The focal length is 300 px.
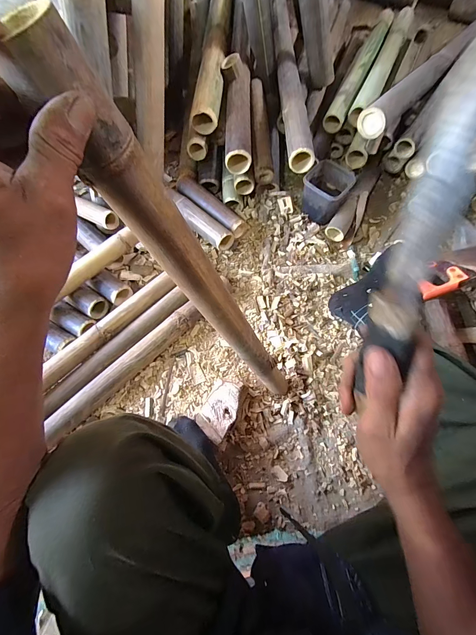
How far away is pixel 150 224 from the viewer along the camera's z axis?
25.1cm

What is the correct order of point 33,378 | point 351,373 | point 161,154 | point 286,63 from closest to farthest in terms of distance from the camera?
point 33,378 → point 351,373 → point 161,154 → point 286,63

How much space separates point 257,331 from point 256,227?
1.061 ft

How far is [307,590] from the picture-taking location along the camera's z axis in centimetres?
35.0

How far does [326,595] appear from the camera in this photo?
35.3 centimetres

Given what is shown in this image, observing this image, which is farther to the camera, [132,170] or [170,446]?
[170,446]

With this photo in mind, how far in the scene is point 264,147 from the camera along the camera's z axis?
0.834 metres

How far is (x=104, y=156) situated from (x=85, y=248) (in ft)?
2.312

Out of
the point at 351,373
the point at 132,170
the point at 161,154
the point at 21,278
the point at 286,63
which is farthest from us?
the point at 286,63

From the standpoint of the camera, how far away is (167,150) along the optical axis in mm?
1027

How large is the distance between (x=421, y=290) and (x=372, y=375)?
1.971 ft

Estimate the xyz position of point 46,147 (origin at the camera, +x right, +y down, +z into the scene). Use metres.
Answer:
(-0.104, -0.092, 0.162)

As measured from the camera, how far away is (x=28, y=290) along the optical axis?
0.163 m

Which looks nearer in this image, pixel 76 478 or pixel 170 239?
pixel 76 478

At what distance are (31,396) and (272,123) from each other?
3.366 feet

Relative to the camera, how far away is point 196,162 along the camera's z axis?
0.902 m

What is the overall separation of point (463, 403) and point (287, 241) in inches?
22.01

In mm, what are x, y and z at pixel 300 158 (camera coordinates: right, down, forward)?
(153, -388, 730)

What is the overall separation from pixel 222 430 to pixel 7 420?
47.7 cm

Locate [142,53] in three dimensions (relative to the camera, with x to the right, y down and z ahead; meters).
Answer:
(-0.225, -0.624, 0.706)

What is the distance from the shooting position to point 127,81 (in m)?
0.837

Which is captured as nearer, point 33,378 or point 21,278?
point 21,278

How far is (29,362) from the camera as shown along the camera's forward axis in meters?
0.185
